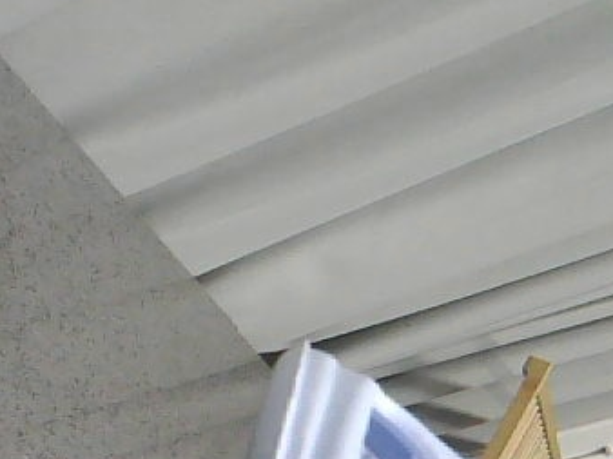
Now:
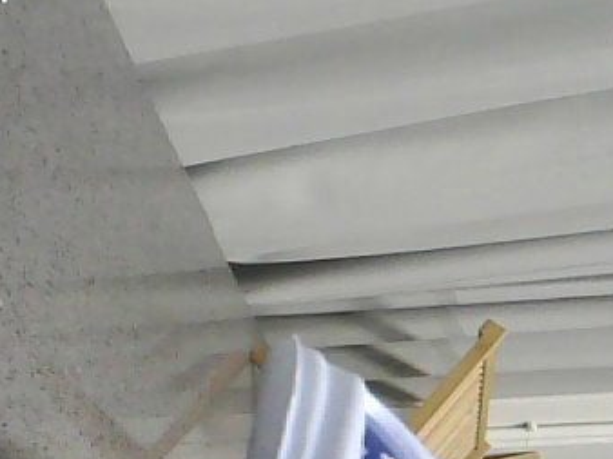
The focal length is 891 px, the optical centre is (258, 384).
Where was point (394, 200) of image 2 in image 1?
[404, 264]
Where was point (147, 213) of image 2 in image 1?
[164, 331]
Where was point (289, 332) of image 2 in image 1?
hidden
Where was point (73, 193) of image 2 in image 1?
[82, 333]
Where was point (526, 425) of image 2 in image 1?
[605, 450]
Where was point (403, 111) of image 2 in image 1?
[388, 182]
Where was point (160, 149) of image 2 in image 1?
[166, 268]
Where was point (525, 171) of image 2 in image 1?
[525, 209]
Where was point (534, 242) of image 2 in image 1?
[556, 272]
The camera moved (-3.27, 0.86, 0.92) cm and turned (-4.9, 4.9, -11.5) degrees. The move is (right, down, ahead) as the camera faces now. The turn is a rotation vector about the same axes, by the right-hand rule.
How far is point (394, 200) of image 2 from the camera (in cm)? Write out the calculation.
In image 1: (404, 264)
Lens distortion: small
With the camera's turn undone = (404, 264) rotated by (4.9, -4.9, 11.5) degrees = (357, 212)
Disparity in x = 357 - 394 = -37 px
Pixels from centre = 357 - 258 = 99 px
Depth = (focal length · move right - pixels from centre · move ahead) / disparity = (891 · (-3.27) - 99 · 0.92) / (-37) = (-2913.57 - 91.08) / (-37) = -3004.65 / (-37) = 81.2 cm
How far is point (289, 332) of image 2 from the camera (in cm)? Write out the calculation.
In image 1: hidden, so can't triangulate
Estimated depth ≈ 115.2 cm
